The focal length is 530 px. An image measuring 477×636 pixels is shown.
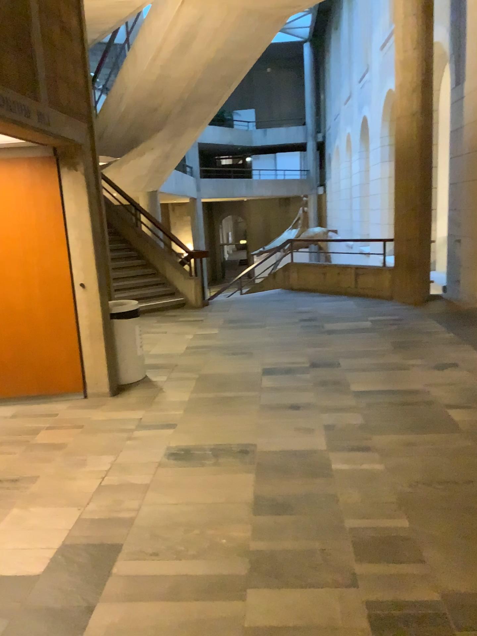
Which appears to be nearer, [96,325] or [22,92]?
[22,92]

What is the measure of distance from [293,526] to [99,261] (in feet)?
9.19

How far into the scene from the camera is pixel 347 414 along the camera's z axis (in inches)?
151

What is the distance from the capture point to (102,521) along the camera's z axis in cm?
266

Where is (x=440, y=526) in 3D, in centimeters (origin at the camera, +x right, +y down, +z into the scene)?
(94, 100, 245)

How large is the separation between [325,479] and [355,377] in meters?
1.81

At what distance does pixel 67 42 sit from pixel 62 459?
3493 mm

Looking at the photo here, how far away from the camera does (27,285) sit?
436 centimetres

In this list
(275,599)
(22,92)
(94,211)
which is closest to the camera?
(275,599)

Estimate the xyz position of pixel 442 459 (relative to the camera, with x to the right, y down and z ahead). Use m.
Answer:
(1.20, 0.87, 3.09)

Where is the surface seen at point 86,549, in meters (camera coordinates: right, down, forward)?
(-0.70, 1.10, 2.45)

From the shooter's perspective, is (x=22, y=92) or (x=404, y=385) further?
(x=404, y=385)

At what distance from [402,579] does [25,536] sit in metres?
1.76

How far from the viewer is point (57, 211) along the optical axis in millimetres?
4293

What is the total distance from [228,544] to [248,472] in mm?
666

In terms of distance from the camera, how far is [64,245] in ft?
14.3

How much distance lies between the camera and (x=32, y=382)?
4523 mm

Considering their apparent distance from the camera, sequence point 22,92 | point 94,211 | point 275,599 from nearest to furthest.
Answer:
1. point 275,599
2. point 22,92
3. point 94,211

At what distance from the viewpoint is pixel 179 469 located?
3.15m

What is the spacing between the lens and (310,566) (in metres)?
2.24

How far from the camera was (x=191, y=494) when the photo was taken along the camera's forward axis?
9.41 ft

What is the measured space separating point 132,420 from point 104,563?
5.52 ft
